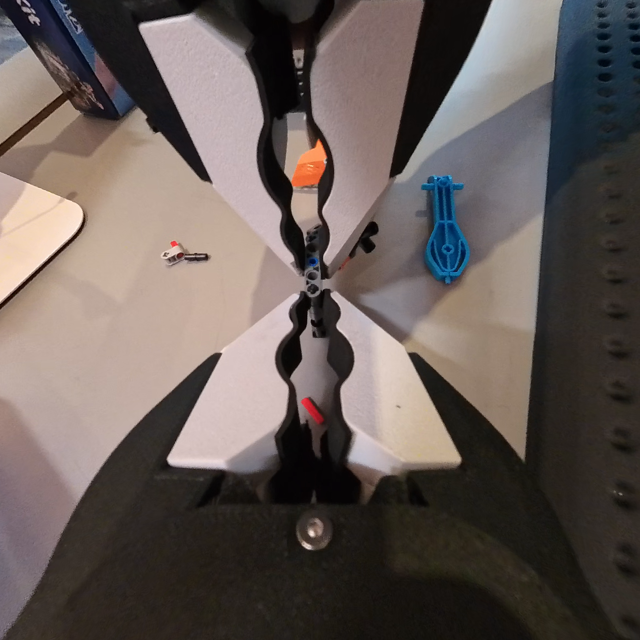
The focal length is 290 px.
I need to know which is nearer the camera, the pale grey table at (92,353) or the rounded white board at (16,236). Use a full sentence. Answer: In the comparison between the pale grey table at (92,353) and the rounded white board at (16,236), the closer to the camera is the pale grey table.
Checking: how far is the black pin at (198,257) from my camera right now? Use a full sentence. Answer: In this image, the depth of the black pin at (198,257) is roughly 21.1 cm.
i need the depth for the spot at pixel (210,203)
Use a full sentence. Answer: Relative to the camera, the spot at pixel (210,203) sits at a depth of 24.2 cm.
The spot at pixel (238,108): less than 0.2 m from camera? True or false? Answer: True
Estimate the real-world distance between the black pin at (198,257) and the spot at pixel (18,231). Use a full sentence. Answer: The estimated distance from the spot at pixel (18,231) to the black pin at (198,257) is 16.8 cm.
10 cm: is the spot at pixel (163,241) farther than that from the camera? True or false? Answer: True
